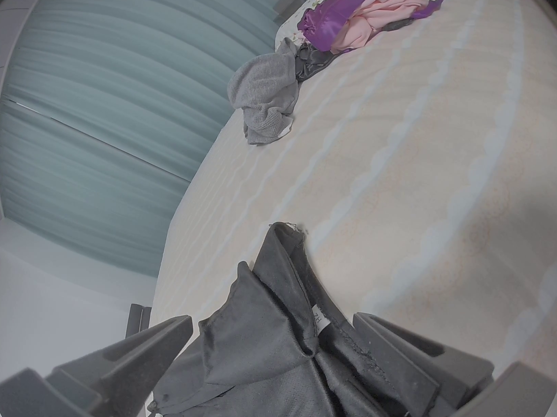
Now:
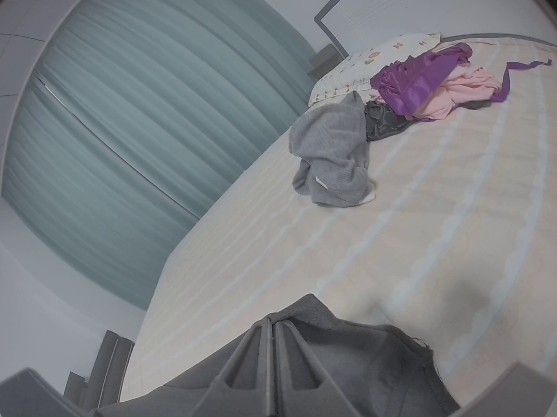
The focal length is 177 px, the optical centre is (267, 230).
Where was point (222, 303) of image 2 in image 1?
[199, 239]
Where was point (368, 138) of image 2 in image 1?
[299, 79]
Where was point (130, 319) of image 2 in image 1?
[148, 289]
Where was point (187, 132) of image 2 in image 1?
[162, 103]
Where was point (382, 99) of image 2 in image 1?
[308, 40]
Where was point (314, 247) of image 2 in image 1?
[249, 178]
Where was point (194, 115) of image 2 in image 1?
[166, 85]
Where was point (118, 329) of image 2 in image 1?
[140, 301]
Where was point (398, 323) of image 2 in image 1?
[282, 218]
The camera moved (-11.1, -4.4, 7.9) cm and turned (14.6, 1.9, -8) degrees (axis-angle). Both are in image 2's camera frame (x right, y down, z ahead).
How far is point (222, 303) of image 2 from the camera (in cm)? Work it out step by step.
Same point in image 1: (199, 239)
Lens distortion: small
Corrected for the turn = (199, 239) rotated by (-14.6, -1.9, 8) degrees = (185, 275)
Parallax in x = 185 - 222 = -37 px
Pixels from centre = 185 - 267 = -82 px
Depth = (focal length · move right - pixels from centre · move ahead) / parallax = (177 · (-11.1) - (-82) · 7.9) / (-37) = (-1964.7 - (-647.8)) / (-37) = -1316.9 / (-37) = 35.6 cm
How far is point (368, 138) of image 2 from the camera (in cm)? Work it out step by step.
Same point in image 1: (299, 79)
Lens distortion: too large to triangulate
Estimated depth ≈ 31.7 cm
